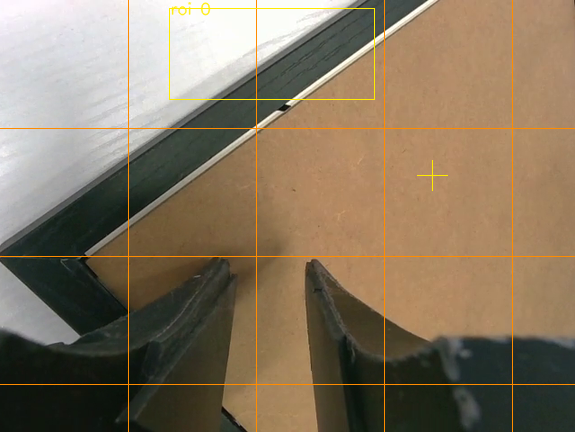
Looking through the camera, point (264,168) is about 0.154 m away.
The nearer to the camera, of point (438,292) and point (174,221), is point (174,221).
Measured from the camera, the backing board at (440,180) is 0.209 m away.
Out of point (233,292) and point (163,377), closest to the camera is point (163,377).
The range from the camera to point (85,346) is 0.066 m.
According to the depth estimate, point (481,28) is 0.210 m from the camera.
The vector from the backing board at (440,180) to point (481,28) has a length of 0.085 m.
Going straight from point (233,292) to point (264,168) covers 0.049 m.
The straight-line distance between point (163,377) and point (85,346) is 0.014 m.
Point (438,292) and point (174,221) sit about 0.161 m from each other.
